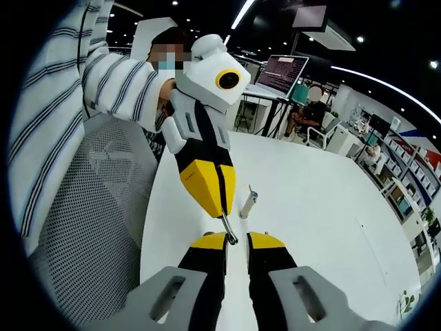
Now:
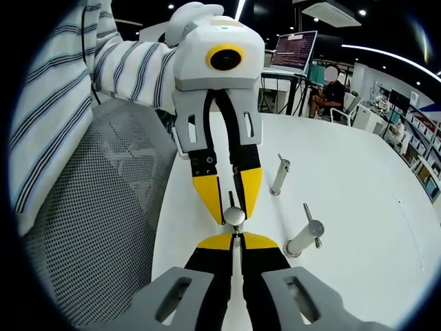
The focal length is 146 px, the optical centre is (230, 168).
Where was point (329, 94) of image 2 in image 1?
[309, 114]
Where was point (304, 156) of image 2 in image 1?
[274, 181]
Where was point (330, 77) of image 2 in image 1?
[313, 97]
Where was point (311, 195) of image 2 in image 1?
[275, 219]
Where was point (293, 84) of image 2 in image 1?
[275, 105]
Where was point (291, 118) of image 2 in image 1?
[266, 140]
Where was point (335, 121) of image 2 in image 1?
[311, 140]
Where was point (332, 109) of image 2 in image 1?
[309, 128]
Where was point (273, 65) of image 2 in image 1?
[259, 84]
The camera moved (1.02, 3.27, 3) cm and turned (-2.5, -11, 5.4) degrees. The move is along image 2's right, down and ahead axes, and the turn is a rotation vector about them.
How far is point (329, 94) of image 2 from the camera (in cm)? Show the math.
In image 1: (309, 114)
Lens distortion: too large to triangulate
Estimated depth ≈ 152.9 cm
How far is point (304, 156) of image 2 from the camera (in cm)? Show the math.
In image 1: (274, 181)
Lens distortion: too large to triangulate
Estimated depth ≈ 31.4 cm
